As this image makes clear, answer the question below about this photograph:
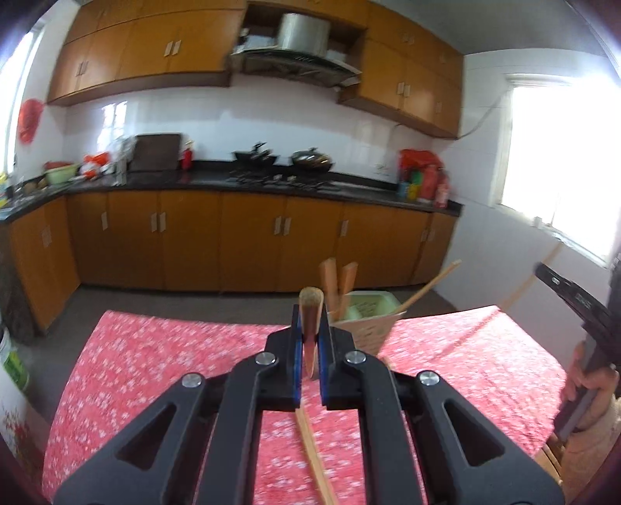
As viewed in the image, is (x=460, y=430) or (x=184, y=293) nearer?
(x=460, y=430)

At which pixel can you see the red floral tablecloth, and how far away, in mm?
(155, 350), 344 mm

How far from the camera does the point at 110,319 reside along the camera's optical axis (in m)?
0.36

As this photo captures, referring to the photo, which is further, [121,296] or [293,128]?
[293,128]

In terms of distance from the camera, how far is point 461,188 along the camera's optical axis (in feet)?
5.89

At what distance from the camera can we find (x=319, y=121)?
173.8cm

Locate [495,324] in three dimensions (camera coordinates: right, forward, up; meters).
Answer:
(0.621, 0.592, -0.236)

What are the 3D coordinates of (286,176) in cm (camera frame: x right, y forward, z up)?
(-16.0, 156.2, 52.5)

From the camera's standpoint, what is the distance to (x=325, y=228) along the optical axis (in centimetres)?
152.6

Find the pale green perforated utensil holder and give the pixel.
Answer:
[369, 315]

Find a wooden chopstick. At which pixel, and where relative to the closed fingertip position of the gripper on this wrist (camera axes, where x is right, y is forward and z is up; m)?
(311, 311), offset (0.001, -0.037, 0.012)

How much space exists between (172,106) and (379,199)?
1.73m

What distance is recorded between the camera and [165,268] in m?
1.31

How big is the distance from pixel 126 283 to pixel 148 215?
530 millimetres

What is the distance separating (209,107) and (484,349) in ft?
6.86

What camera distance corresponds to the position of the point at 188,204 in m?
1.21

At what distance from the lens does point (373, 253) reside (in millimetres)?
1719

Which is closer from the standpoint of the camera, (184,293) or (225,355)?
(225,355)

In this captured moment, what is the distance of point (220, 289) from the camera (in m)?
1.50

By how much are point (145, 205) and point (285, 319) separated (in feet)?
3.63
